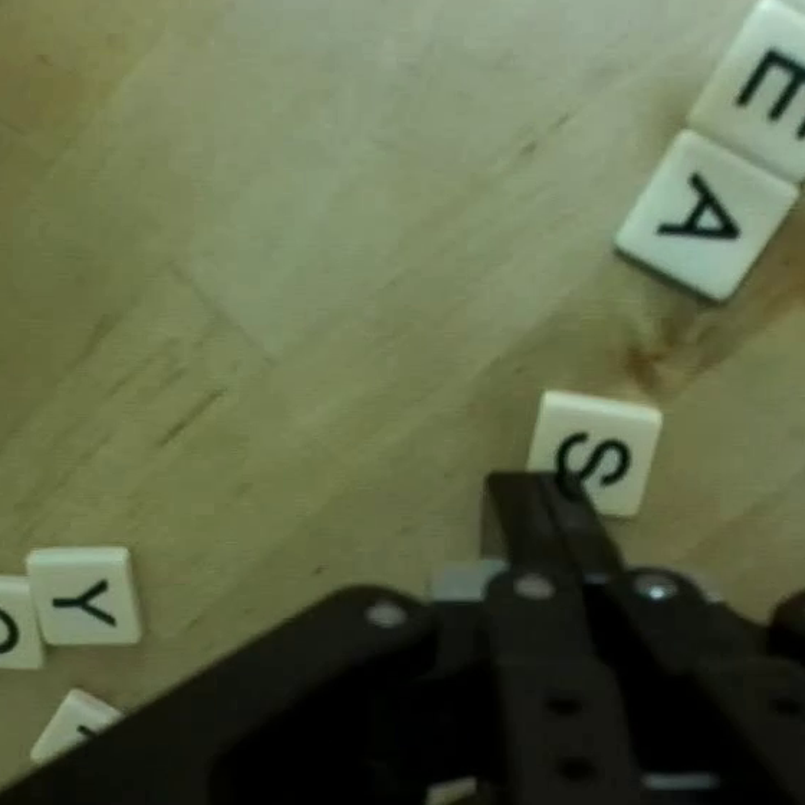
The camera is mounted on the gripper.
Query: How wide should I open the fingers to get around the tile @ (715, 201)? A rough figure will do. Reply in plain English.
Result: Edge to edge, the tile @ (715, 201) spans 2 centimeters.
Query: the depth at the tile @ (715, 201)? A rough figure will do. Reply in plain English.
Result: The distance between the lens and the tile @ (715, 201) is 15 centimeters.
